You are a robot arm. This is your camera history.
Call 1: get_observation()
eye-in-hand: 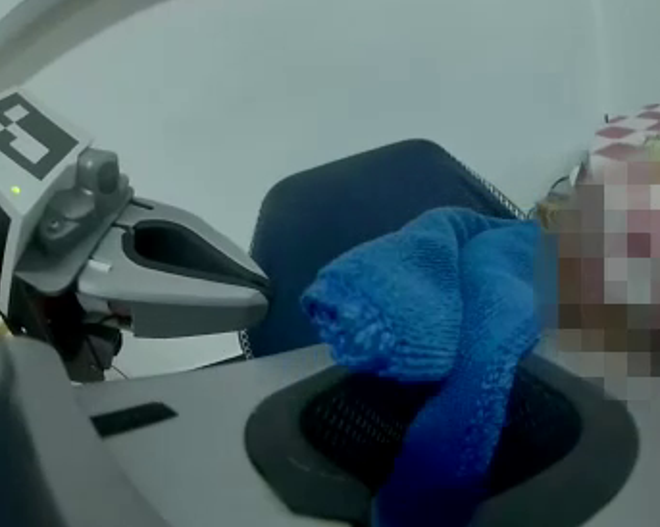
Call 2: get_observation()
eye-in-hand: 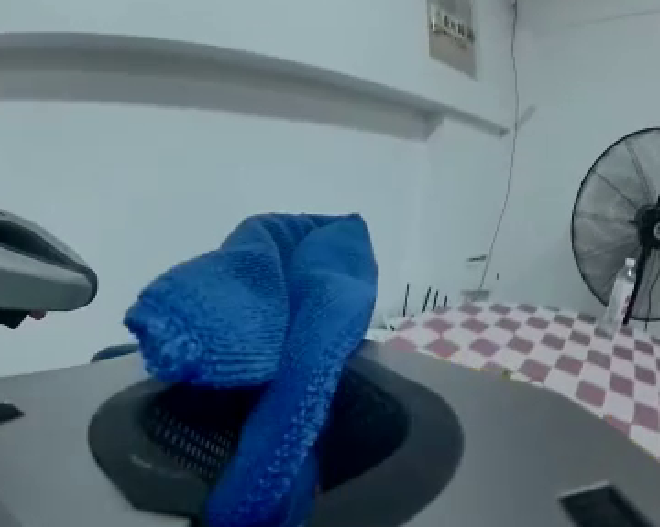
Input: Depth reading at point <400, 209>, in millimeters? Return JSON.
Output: {"answer_mm": 1377}
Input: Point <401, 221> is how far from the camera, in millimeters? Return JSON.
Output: {"answer_mm": 1414}
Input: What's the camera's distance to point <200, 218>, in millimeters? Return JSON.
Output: {"answer_mm": 860}
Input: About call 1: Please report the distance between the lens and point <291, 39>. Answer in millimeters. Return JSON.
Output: {"answer_mm": 699}
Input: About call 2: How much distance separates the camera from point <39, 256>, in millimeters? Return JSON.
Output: {"answer_mm": 128}
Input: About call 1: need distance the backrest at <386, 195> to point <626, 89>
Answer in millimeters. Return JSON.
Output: {"answer_mm": 1404}
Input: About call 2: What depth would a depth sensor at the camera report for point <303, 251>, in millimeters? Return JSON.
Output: {"answer_mm": 107}
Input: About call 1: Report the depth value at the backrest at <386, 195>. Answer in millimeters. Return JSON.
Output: {"answer_mm": 411}
